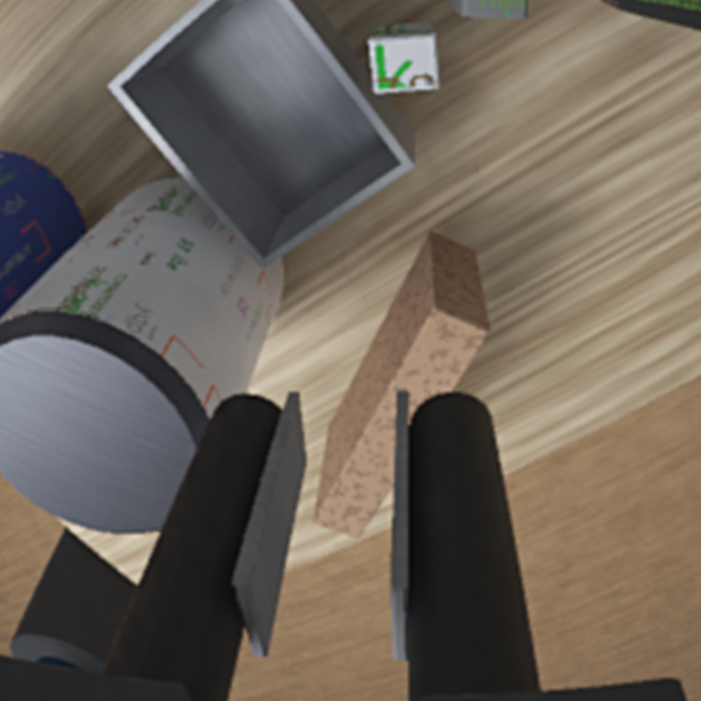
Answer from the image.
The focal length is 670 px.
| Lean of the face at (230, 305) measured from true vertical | 0 deg |
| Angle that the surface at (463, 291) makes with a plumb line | 0 deg |
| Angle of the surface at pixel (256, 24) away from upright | 90 deg |
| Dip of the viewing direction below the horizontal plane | 58 deg |
